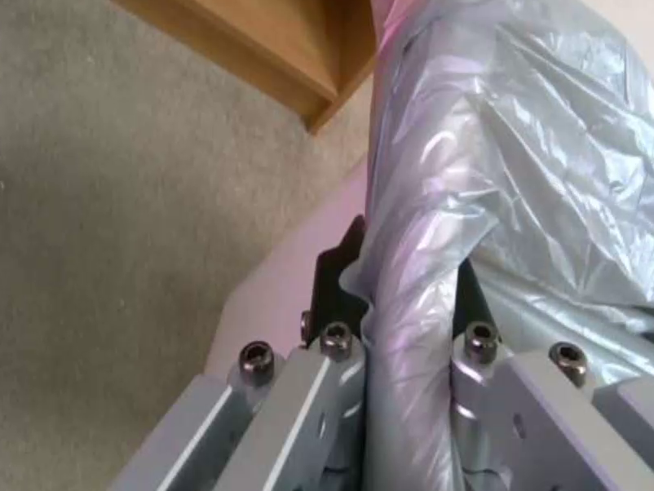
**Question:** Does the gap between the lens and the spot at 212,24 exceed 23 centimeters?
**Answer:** Yes

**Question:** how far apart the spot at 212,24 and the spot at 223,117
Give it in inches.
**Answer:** 3.0 inches

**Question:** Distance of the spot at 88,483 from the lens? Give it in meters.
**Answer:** 0.316 meters

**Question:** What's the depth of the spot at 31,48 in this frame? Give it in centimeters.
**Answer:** 36.2 centimeters

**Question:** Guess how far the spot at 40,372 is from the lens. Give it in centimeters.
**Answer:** 31.6 centimeters

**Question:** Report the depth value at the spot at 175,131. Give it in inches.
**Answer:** 16.6 inches

